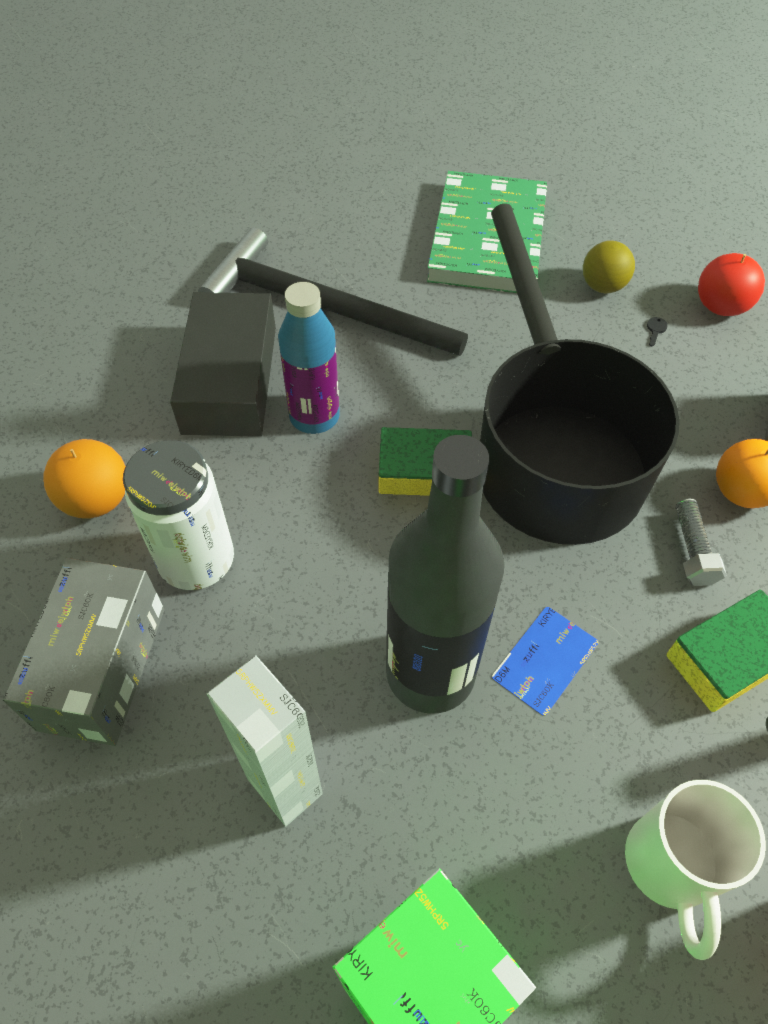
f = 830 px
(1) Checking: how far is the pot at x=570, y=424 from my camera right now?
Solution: 0.843 m
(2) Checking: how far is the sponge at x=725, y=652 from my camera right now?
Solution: 0.674 m
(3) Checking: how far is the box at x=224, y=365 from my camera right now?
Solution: 0.819 m
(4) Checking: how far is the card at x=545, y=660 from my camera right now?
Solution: 0.708 m
